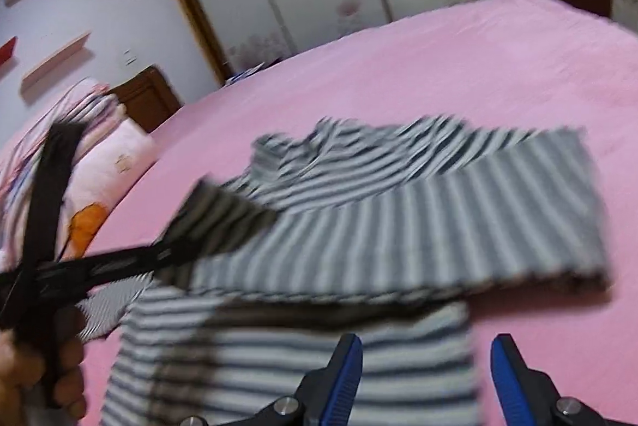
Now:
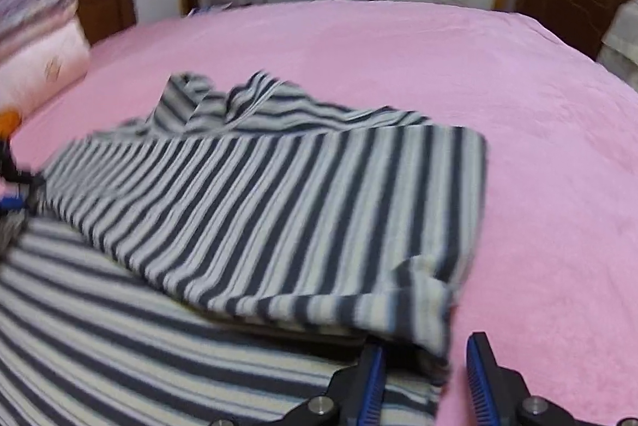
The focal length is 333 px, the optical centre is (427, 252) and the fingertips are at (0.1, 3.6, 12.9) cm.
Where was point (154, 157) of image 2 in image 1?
[263, 199]
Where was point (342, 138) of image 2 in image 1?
[398, 148]
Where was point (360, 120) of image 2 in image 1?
[405, 133]
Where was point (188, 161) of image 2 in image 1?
[293, 194]
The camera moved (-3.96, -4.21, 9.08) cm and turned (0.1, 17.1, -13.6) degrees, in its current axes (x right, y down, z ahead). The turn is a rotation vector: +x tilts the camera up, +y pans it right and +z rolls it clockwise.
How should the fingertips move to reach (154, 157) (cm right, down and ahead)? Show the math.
In image 1: (263, 199)
Lens distortion: too large to triangulate
Estimated depth: about 20.0 cm
Right of the camera: about -22.8 cm
Down from the camera: about -8.0 cm
Offset = (right, down, depth) - fingertips = (-22.8, -8.0, 20.0) - (0.1, 3.6, 12.9) = (-22.9, -11.6, 7.1) cm
Is that point where the fingertips would close? no
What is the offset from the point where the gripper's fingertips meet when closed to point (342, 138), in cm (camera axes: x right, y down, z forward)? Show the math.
In image 1: (398, 148)
Lens distortion: too large to triangulate
Estimated depth: about 22.2 cm
Right of the camera: about -6.0 cm
Down from the camera: about -8.1 cm
Offset = (right, down, depth) - fingertips = (-6.0, -8.1, 22.2) - (0.1, 3.6, 12.9) = (-6.1, -11.7, 9.3) cm
Is that point where the fingertips would close? no
